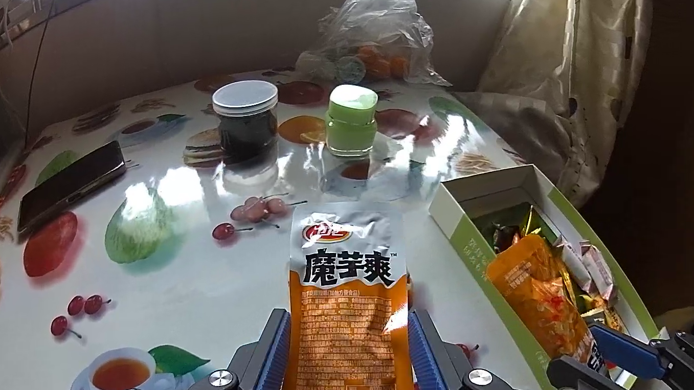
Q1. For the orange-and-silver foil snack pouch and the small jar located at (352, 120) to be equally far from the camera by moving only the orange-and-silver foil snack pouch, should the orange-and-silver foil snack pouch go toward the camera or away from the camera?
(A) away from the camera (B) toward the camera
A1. (A)

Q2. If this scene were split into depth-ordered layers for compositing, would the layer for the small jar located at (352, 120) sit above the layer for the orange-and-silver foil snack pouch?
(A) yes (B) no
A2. (B)

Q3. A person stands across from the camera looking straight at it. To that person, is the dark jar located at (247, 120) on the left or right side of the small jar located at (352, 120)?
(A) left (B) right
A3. (B)

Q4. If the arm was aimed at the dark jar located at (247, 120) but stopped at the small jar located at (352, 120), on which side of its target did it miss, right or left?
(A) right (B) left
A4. (A)

